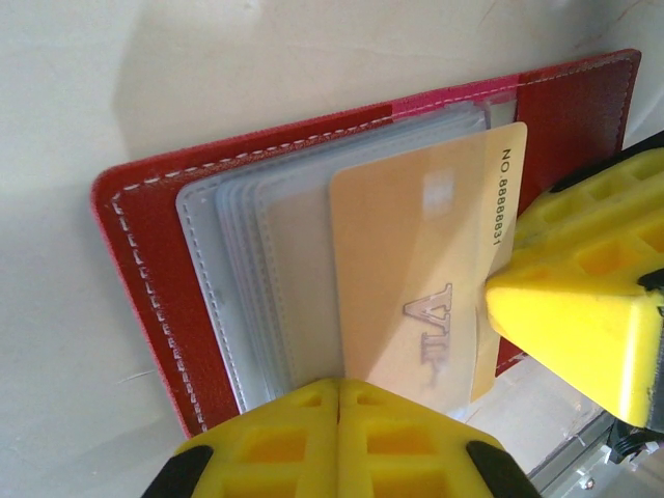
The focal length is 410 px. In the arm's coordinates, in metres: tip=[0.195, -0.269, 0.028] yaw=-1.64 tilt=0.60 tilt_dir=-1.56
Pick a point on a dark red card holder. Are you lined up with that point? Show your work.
Dark red card holder: at (135, 259)
Where the gripper would land if lowered straight down: (312, 372)
Error right in the picture: about -0.034 m
Error up in the picture: about 0.042 m
Picture right, in the arm's axes = (cos(yaw), sin(yaw)) = (cos(-1.64), sin(-1.64)) = (-0.069, -0.998)
Picture up, in the arm's axes = (-sin(yaw), cos(yaw)) = (0.998, -0.069)
Move = error right * picture right + error up * picture up = -0.034 * (-0.069, -0.998) + 0.042 * (0.998, -0.069) = (0.044, 0.031) m
Target = tip + move = (0.195, -0.269) + (0.044, 0.031) = (0.239, -0.238) m
Length of the move = sqrt(0.044^2 + 0.031^2) = 0.054 m
Lined up (within 0.02 m)? 0.054 >= 0.02, so no
